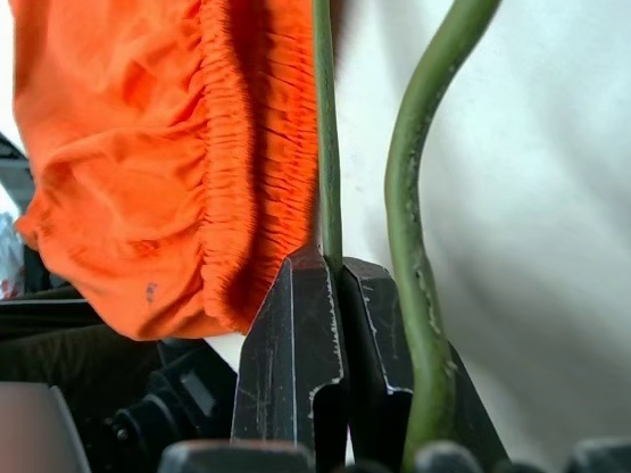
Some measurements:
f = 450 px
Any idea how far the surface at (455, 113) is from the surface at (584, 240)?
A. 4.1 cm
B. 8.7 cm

A

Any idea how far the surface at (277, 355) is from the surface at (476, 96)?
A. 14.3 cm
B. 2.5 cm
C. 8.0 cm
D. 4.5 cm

C

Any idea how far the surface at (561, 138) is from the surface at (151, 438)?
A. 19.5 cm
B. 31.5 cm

B

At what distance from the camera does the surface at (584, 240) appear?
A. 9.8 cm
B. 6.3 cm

A

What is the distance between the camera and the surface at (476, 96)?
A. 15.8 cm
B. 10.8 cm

B

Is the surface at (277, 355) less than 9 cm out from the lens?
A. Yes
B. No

A

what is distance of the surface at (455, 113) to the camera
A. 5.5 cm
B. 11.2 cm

B

